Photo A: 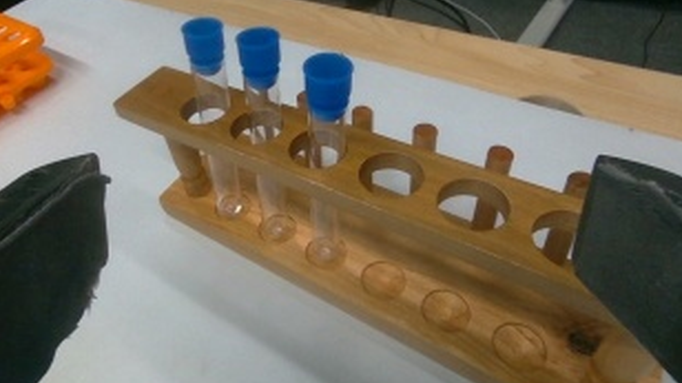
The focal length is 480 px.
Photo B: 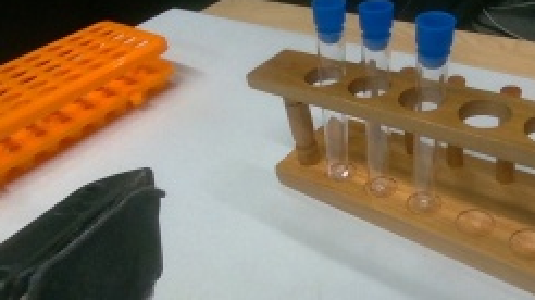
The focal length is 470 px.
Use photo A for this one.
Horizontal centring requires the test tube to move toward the right.
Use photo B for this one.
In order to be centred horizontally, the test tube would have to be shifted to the left.
